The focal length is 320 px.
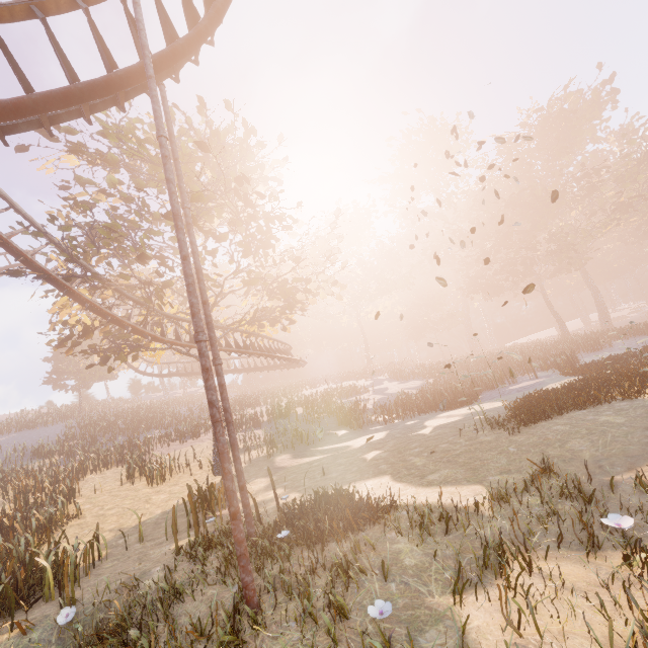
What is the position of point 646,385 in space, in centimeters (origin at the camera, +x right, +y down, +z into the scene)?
(918, 174, 923)

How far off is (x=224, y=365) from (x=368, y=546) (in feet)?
157

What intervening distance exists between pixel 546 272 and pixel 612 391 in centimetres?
4906

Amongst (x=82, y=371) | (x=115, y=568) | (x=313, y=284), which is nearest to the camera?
(x=115, y=568)

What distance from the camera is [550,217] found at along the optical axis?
139 ft

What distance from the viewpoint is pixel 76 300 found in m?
14.1

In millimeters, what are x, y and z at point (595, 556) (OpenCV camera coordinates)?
(3342, 2856, 3982)

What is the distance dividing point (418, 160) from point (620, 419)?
54552 mm

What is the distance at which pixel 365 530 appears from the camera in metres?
5.68

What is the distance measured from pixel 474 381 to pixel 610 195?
130ft

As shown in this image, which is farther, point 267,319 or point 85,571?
point 267,319

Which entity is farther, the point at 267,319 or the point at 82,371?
the point at 82,371

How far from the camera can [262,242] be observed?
50.0ft

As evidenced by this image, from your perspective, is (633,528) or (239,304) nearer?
(633,528)

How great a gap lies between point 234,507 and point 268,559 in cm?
128

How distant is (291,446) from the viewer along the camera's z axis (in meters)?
18.6

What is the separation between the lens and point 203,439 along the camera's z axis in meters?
23.9

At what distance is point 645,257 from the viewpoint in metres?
58.9

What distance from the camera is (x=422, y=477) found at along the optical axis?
26.5 ft

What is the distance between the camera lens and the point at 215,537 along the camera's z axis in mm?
6926

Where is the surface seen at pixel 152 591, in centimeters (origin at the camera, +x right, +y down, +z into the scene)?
(-312, 488, 590)

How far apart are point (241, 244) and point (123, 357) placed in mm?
10366

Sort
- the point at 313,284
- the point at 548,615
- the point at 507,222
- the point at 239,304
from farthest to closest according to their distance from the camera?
the point at 239,304
the point at 507,222
the point at 313,284
the point at 548,615
